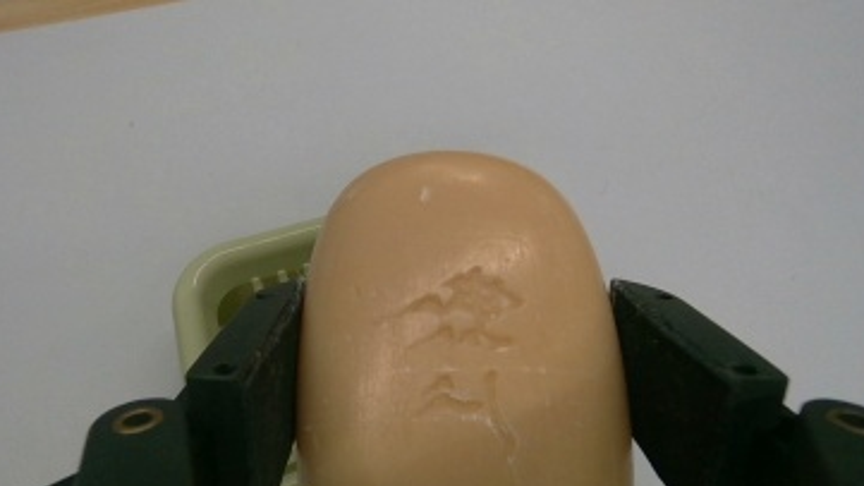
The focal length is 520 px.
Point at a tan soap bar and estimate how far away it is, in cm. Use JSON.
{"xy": [463, 434], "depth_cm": 7.4}
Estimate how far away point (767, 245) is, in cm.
21.6
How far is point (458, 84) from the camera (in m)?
0.26
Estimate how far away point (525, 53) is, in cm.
27.5
